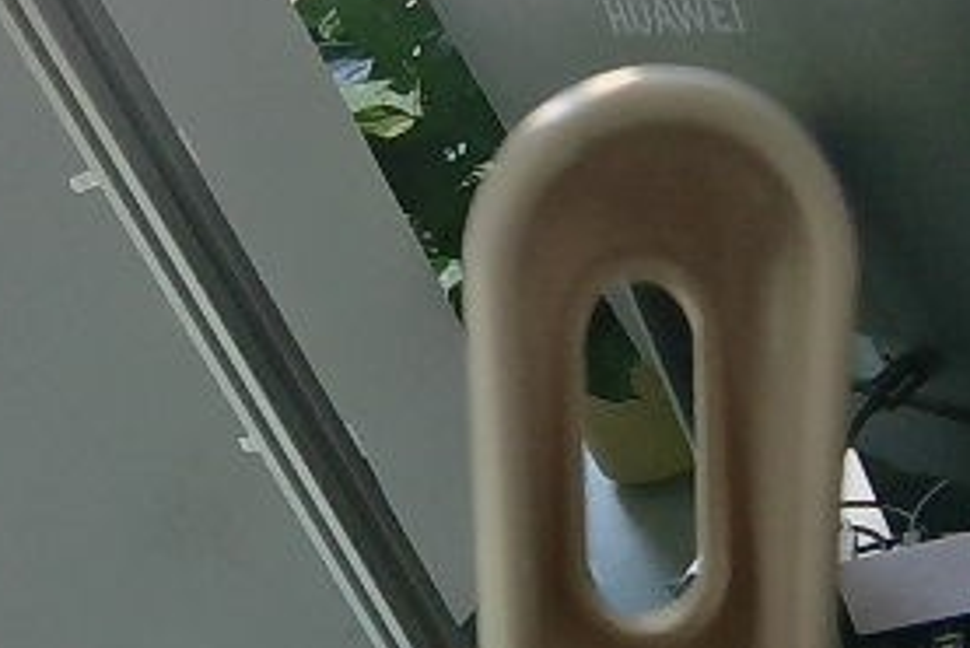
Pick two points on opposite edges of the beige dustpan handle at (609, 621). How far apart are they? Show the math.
True size: about 2.9 cm
Edge pixels: (481, 621), (831, 621)
Size in the image = 831 - 481 = 350 px
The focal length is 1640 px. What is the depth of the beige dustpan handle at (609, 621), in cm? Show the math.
Depth = focal length * true size / size in the image = 1640 * 2.9 / 350 = 13.6 cm
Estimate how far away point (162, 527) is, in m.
1.98
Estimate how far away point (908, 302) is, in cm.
72.3
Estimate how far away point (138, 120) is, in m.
0.67
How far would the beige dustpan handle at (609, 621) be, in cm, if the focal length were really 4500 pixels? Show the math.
Depth = focal length * true size / size in the image = 4500 * 2.9 / 350 = 37.3 cm
